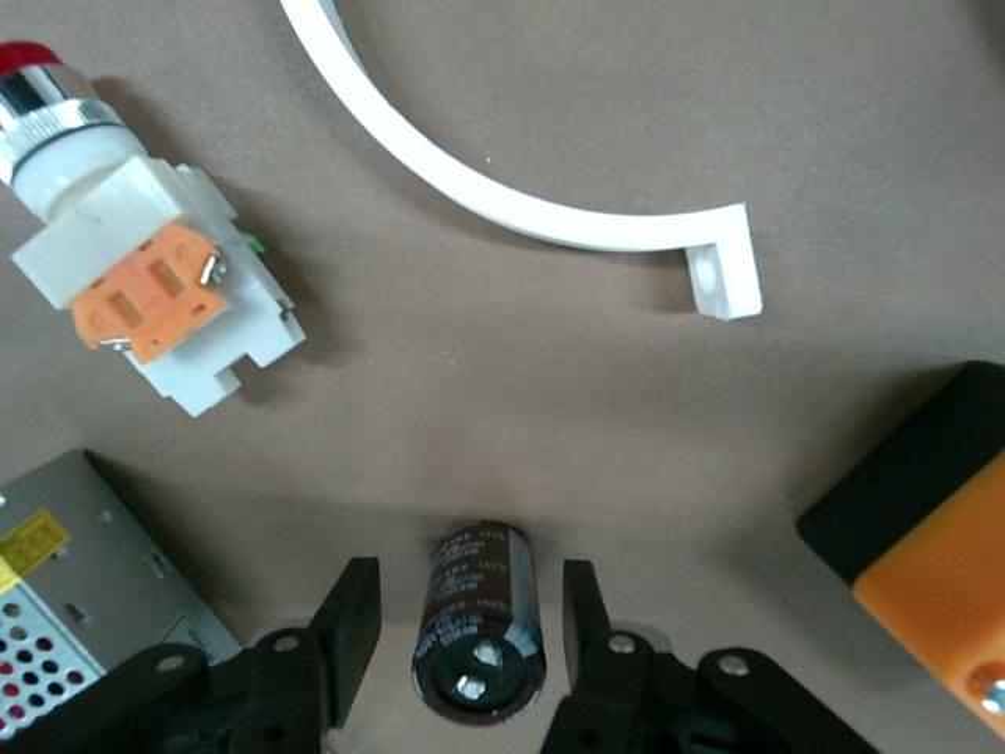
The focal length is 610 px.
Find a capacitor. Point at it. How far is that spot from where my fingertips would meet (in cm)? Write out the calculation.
Where the fingertips would meet: at (469, 613), depth ≈ 16.4 cm
Capacitor: at (479, 668), depth ≈ 13.2 cm
Forward = object depth − fingertip depth = 13.2 − 16.4 = -3.2 cm
Right of the fingertips ≈ 0.4 cm
Down from the fingertips ≈ 0.0 cm
Total distance = √(forward² + right² + down²) = √((-3.2)² + 0.4² + 0.0²) = 3.2 cm
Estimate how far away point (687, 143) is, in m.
0.150
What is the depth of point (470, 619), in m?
0.133
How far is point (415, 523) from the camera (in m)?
0.174
